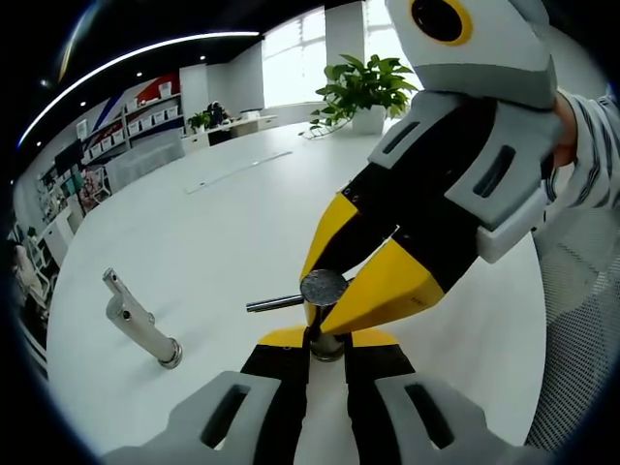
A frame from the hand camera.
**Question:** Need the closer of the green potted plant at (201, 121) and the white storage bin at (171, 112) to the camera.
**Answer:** green potted plant

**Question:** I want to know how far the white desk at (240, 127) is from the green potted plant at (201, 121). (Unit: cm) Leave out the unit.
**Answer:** 74.7

